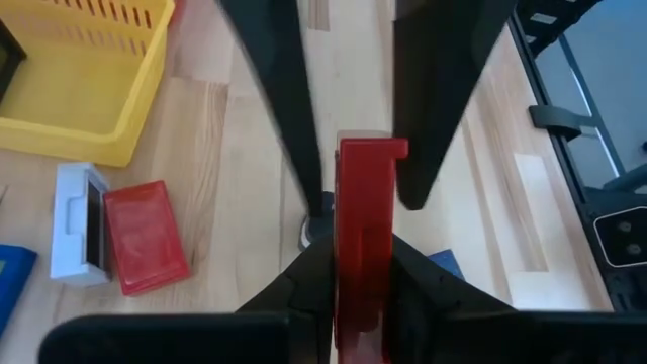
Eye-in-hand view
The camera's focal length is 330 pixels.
<question>Give the horizontal direction the blue block at pixel <16, 257> has to move in to be centred in the image.
A. right
B. left</question>
<answer>A</answer>
<question>Does the red block at pixel <147, 244> need to be pushed right or left to be horizontally centred in the photo?
A. left
B. right</question>
<answer>B</answer>
